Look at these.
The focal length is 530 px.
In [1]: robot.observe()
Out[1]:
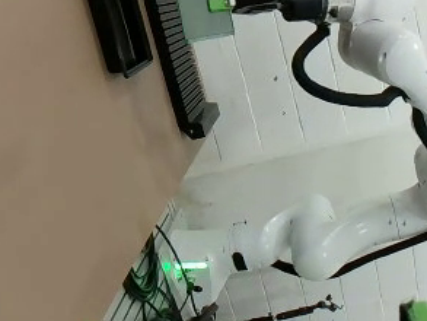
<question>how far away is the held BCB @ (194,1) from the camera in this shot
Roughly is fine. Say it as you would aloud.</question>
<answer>Eighty centimetres.</answer>
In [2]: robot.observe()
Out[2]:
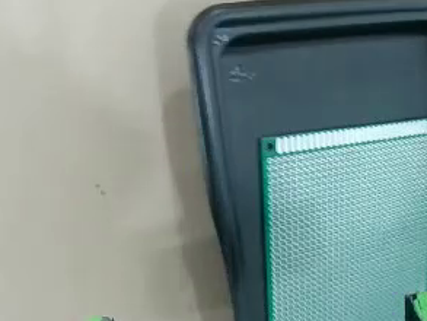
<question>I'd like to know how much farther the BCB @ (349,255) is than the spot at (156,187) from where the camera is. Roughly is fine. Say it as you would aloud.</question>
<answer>Three centimetres.</answer>
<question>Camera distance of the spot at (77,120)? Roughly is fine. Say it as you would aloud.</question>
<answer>Sixteen centimetres.</answer>
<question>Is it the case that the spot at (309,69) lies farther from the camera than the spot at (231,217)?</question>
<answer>Yes.</answer>
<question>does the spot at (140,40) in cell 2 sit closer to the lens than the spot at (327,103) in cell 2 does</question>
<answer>Yes.</answer>
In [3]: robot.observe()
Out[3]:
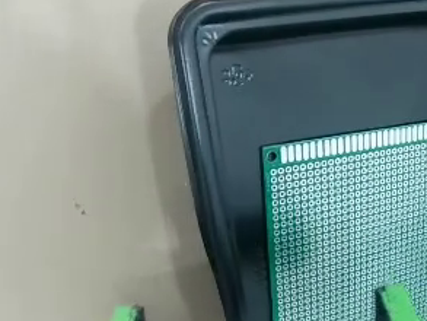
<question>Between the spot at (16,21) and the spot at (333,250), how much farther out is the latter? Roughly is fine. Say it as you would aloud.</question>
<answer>Four centimetres.</answer>
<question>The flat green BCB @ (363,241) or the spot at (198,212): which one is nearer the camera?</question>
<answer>The spot at (198,212).</answer>
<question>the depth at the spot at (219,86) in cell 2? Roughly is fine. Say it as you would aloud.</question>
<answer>Fourteen centimetres.</answer>
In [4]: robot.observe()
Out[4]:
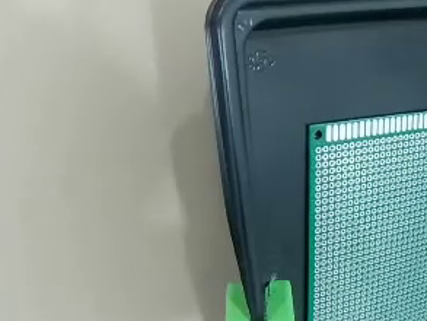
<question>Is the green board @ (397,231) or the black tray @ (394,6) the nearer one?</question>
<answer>The black tray.</answer>
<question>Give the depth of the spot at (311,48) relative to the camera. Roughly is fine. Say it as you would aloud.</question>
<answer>Fourteen centimetres.</answer>
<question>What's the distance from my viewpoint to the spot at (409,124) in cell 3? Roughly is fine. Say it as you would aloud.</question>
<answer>Seventeen centimetres.</answer>
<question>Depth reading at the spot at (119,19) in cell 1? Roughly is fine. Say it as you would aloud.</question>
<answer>Eighty-one centimetres.</answer>
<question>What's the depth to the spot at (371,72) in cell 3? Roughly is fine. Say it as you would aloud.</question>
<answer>Sixteen centimetres.</answer>
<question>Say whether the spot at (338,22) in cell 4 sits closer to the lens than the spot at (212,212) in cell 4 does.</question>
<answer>Yes.</answer>
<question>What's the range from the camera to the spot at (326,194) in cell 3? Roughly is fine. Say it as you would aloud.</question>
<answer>Seventeen centimetres.</answer>
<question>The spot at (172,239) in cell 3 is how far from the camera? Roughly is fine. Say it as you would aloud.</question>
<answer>Fifteen centimetres.</answer>
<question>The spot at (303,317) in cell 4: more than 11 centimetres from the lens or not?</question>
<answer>Yes.</answer>
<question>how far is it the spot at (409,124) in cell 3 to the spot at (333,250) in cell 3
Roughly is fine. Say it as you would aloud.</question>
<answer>Five centimetres.</answer>
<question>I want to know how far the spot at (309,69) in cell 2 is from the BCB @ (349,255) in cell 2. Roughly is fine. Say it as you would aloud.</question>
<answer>Eight centimetres.</answer>
